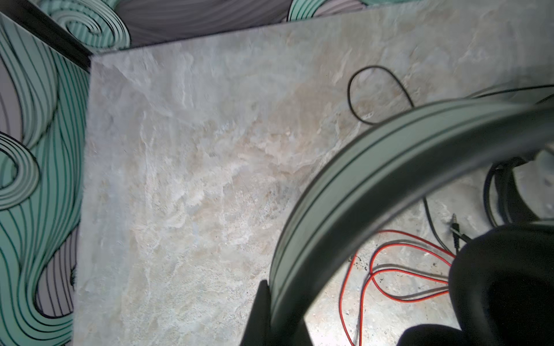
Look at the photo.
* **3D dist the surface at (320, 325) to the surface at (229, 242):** 18.2 cm
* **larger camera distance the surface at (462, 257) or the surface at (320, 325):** The surface at (320, 325)
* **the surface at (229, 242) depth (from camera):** 32.3 cm
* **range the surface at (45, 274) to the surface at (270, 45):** 56.1 cm
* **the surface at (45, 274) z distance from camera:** 33.9 cm
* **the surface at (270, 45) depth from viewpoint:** 37.6 cm
